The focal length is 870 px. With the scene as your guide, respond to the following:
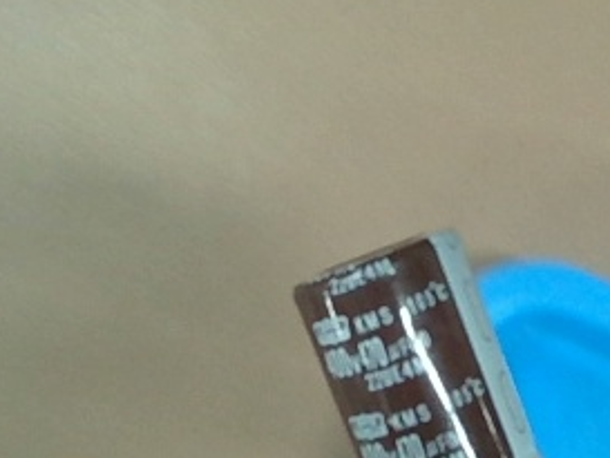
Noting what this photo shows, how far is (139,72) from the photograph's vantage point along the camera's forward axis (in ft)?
1.065

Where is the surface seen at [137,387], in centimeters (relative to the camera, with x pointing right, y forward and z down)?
(-5.8, 32.2, 5.7)

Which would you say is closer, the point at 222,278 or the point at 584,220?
the point at 584,220

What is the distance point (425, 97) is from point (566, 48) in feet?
0.168

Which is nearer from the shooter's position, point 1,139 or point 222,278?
point 222,278

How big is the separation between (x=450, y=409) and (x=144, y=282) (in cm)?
21.0

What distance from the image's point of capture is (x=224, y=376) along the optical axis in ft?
1.030

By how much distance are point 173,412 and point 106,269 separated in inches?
2.22

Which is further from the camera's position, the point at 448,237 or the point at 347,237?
the point at 347,237

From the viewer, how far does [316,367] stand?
0.306 m

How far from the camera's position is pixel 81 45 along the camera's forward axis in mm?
330

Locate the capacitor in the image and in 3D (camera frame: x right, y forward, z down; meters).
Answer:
(418, 380), at (0.017, 0.128, 0.023)

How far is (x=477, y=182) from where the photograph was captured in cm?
29.4

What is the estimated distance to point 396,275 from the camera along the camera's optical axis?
0.424 ft

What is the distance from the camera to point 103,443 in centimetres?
32.4

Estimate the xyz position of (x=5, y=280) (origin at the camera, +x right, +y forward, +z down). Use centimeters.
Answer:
(-10.6, 33.5, 1.9)

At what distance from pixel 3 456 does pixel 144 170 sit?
11.6 cm

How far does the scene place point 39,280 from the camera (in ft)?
1.089
